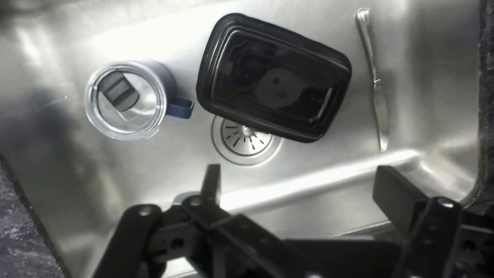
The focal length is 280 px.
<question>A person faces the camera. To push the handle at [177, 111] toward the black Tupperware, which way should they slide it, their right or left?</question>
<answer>left</answer>
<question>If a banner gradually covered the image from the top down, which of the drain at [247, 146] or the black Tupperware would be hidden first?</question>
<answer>the black Tupperware</answer>
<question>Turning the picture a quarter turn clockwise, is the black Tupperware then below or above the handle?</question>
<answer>below</answer>
